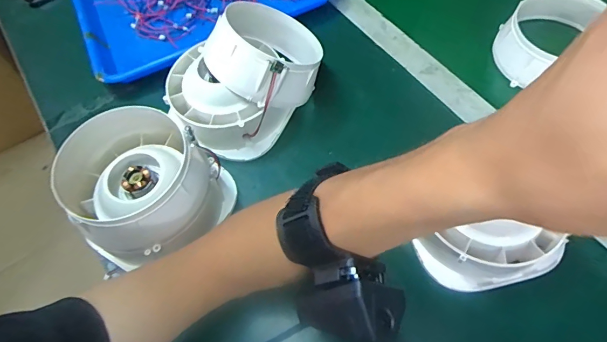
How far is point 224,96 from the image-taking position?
41.2cm

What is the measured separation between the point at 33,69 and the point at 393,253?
486 millimetres

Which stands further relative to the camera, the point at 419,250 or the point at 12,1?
the point at 12,1

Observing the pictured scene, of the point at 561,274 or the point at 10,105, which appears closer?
the point at 561,274

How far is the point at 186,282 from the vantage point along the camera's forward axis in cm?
28.6

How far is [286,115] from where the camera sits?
45.4 cm

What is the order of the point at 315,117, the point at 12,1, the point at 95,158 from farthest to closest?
the point at 12,1
the point at 315,117
the point at 95,158

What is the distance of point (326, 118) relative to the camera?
0.470 meters

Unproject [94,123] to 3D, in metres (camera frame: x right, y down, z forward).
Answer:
(-0.189, -0.043, 0.362)

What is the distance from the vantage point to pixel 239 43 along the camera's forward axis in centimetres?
38.5

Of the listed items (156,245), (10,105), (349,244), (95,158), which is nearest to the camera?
(349,244)

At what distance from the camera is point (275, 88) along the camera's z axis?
397mm

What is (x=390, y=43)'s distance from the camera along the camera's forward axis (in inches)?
19.92

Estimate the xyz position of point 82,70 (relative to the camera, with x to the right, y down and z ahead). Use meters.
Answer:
(-0.271, -0.123, 0.491)

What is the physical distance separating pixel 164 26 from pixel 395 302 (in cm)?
47.9

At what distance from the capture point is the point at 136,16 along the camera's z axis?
1.803ft

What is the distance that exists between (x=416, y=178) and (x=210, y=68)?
304 mm

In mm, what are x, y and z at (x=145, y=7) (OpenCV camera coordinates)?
(-219, -226, 556)

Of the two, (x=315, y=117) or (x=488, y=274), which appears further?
(x=315, y=117)

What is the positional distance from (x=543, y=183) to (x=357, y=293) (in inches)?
4.63

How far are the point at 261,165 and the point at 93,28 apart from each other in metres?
0.302

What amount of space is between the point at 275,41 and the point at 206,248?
246 mm

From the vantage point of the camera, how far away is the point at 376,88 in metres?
0.479
